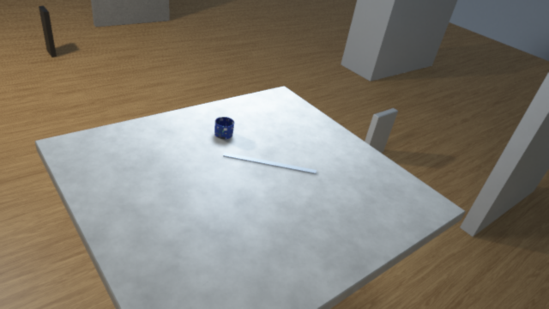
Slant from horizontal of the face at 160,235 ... 0°
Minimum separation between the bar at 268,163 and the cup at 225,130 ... 0.060 m
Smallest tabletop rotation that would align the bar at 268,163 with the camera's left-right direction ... 7°
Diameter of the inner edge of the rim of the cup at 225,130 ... 0.045 m
